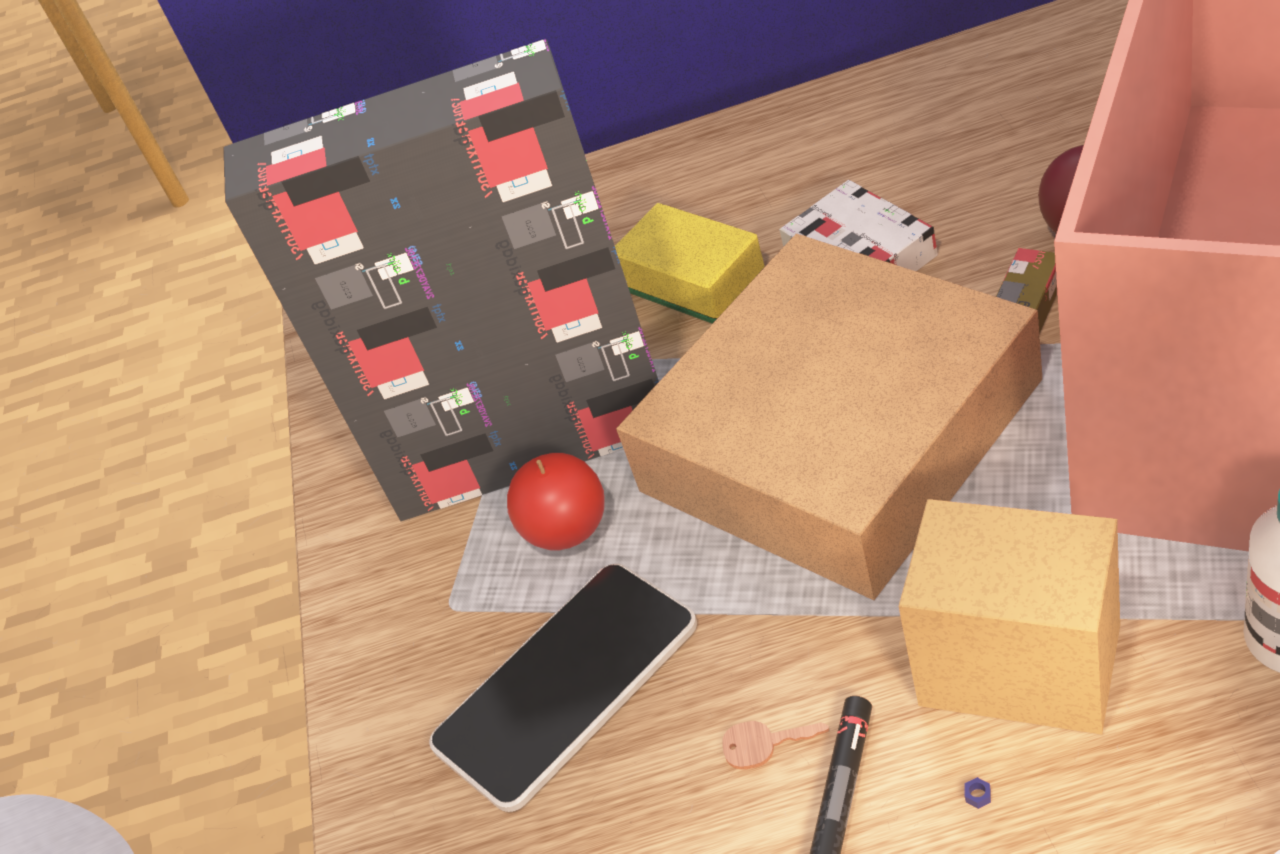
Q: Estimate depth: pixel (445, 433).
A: about 990 millimeters
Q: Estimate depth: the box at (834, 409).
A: about 928 millimeters
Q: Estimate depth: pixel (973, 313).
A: about 954 millimeters
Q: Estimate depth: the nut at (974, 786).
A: about 808 millimeters
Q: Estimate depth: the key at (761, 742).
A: about 855 millimeters
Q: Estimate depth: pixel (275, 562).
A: about 1888 millimeters
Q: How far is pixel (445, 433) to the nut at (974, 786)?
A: about 393 millimeters
